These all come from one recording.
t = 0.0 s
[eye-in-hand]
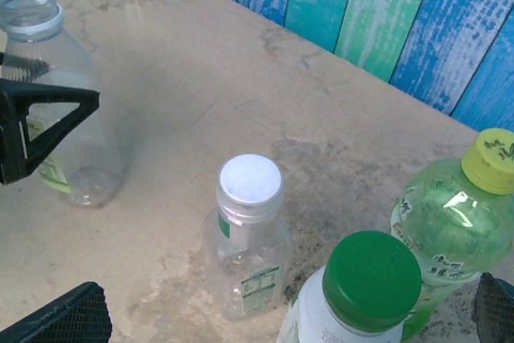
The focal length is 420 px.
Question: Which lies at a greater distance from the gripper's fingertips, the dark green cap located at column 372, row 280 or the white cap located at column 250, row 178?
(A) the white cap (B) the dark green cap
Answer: A

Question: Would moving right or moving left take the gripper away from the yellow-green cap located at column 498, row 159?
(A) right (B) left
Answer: B

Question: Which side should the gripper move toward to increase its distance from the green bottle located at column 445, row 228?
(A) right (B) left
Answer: B

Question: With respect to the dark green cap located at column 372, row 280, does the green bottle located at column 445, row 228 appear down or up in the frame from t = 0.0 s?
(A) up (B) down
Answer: A

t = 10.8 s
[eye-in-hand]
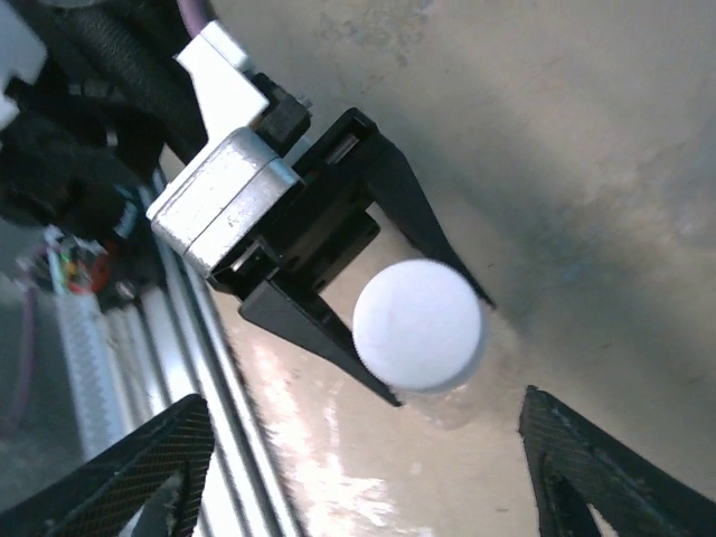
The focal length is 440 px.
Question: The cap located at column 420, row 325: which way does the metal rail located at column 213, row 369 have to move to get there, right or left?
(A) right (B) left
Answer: A

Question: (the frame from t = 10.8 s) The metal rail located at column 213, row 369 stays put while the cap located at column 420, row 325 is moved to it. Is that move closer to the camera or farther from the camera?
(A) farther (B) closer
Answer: A

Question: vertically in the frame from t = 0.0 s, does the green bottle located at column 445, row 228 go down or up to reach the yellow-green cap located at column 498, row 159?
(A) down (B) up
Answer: B

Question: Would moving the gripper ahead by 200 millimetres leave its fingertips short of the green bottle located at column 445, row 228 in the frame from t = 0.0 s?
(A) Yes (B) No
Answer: B

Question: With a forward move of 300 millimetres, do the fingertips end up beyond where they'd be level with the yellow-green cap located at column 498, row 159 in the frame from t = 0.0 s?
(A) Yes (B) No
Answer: A

